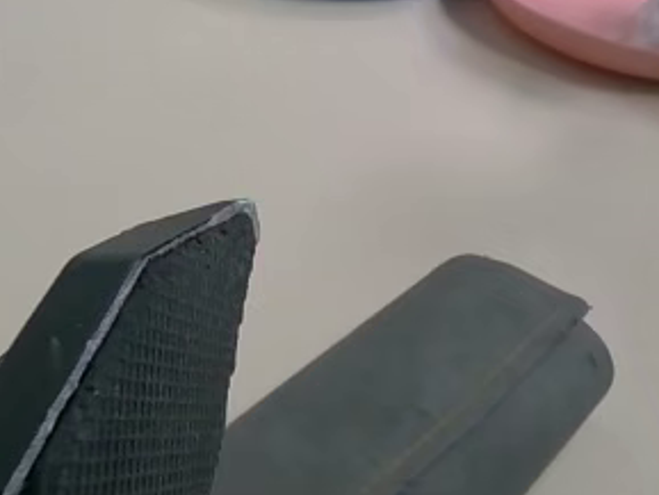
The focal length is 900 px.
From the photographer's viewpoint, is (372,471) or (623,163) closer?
(372,471)

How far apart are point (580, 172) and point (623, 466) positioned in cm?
15.7

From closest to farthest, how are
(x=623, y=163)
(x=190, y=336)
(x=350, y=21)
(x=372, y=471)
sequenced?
(x=190, y=336) → (x=372, y=471) → (x=623, y=163) → (x=350, y=21)

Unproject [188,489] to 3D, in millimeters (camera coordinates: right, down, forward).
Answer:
(-12, 22, 88)

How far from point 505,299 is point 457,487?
0.06 metres

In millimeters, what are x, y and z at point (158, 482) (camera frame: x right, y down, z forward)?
(-14, 19, 81)

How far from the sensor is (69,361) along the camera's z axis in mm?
69

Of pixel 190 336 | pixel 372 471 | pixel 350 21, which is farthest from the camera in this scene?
pixel 350 21

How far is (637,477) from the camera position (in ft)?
0.81

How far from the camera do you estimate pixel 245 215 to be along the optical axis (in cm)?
10.5

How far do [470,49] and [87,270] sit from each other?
0.41 meters

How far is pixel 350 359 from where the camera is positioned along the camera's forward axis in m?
0.24

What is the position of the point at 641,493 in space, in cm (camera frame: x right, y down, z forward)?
(8.6, 6.8, 24.3)

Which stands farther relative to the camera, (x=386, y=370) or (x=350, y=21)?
(x=350, y=21)

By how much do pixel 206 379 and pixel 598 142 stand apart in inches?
13.25

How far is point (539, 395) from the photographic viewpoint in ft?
0.79

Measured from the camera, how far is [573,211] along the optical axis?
0.35 metres

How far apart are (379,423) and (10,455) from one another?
0.17 metres

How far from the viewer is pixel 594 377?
250 mm

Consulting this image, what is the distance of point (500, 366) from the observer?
24.1 cm

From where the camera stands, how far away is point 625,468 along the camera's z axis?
0.820 feet

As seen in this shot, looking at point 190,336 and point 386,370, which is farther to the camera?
point 386,370

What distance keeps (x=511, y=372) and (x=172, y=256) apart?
172mm
